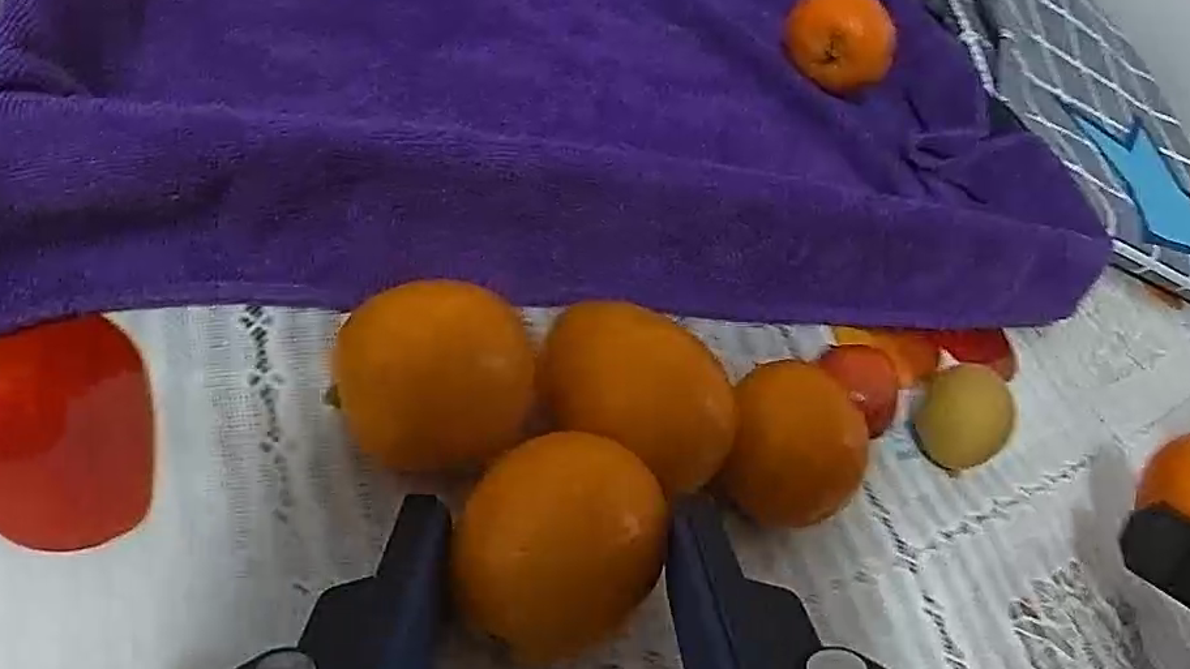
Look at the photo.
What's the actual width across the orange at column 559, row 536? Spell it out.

three centimetres

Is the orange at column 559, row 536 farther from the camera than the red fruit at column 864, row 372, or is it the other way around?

the red fruit

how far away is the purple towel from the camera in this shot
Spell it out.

twenty-two centimetres

